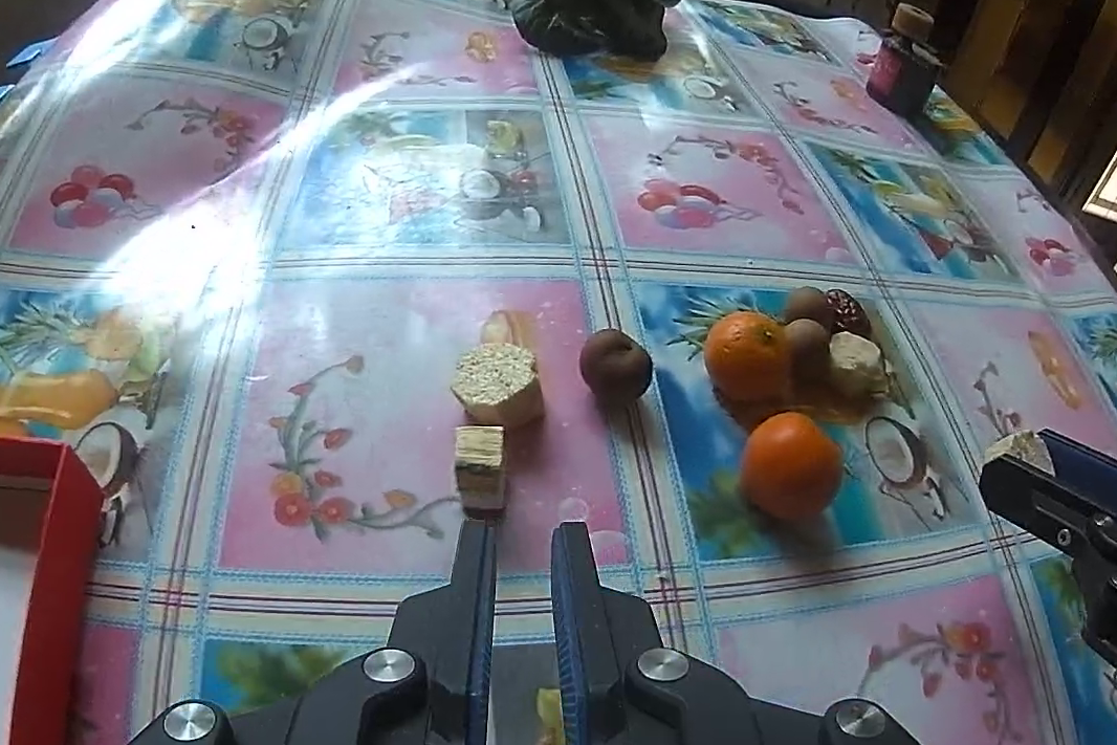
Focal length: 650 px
1. If both were equally far from the lens, would the dark jar block less of the view behind it than the brown fruit at (615, 365)?
No.
2. Which would be less likely to stick out past the edges of a small coaster if placed on it, the brown fruit at (615, 365) or the dark jar?
The brown fruit.
3. When the small pale cube at (478, 460) and the dark jar are slid together sideways, which edge of the dark jar makes contact, right or left?
Left.
4. Does nudging the dark jar on its right side, as the camera sees it, move it farther or closer, relative to the small pale cube at (478, 460)?
Closer.
